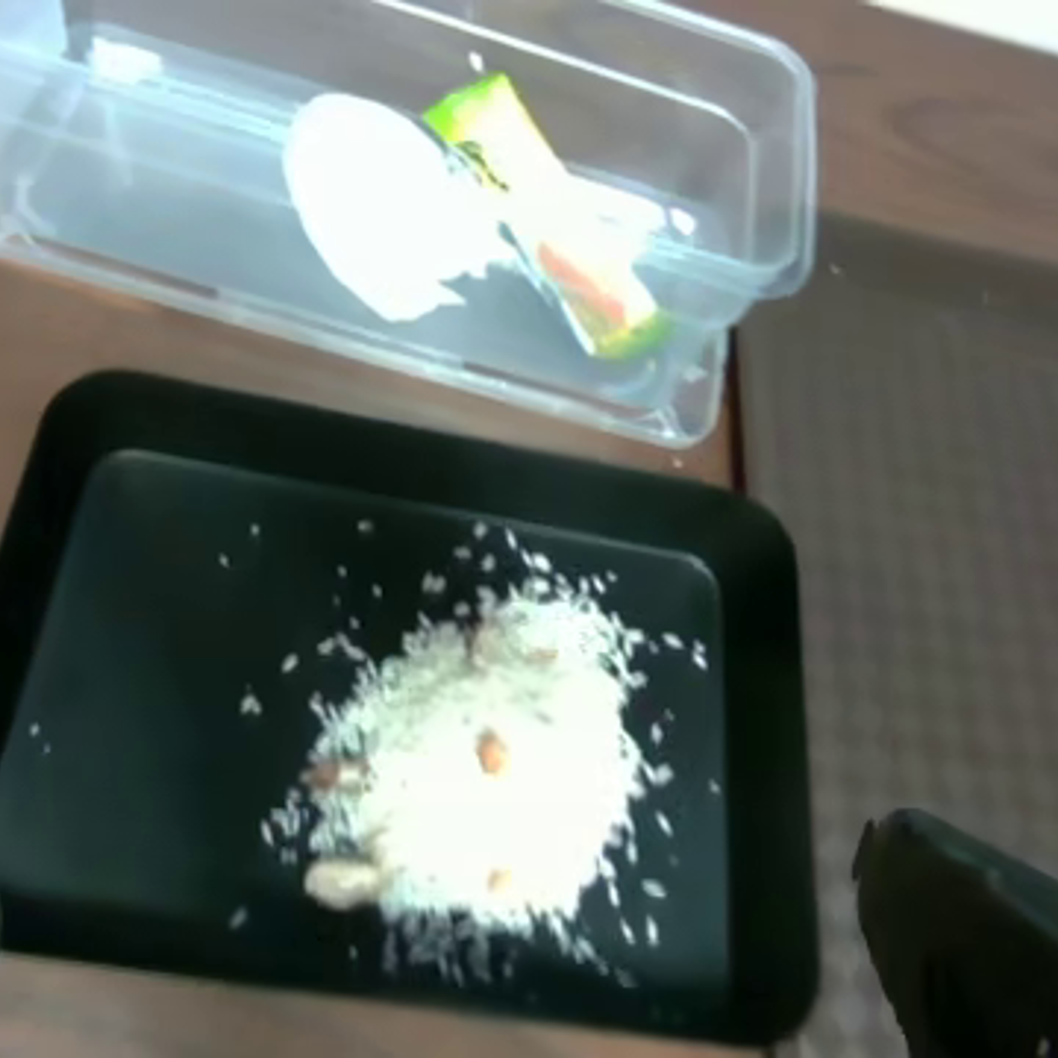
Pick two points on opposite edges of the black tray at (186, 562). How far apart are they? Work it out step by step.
True size ≈ 19.0 cm
Opposite edges: (346, 993), (422, 434)
Size in pixels = √((422 - 346)² + (993 - 434)²) = 564 px
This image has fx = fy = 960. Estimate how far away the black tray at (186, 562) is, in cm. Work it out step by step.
Distance = focal length × true size / size in pixels = 960 × 19.0 / 564 = 32.3 cm
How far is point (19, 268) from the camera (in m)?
0.39
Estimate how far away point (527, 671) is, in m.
0.35
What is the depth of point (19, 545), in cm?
31.0
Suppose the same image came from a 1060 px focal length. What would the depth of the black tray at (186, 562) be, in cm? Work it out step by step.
Distance = focal length × true size / size in pixels = 1060 × 19.0 / 564 = 35.7 cm
